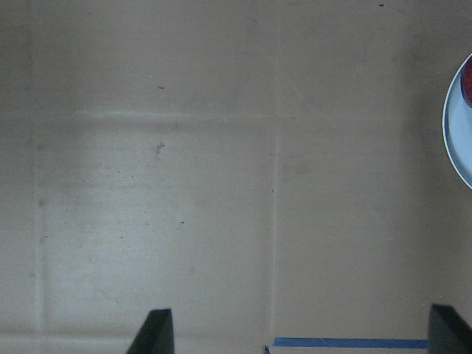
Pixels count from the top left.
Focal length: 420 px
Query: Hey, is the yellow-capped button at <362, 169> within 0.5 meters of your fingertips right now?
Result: Not visible.
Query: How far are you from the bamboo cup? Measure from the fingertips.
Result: Not in the image.
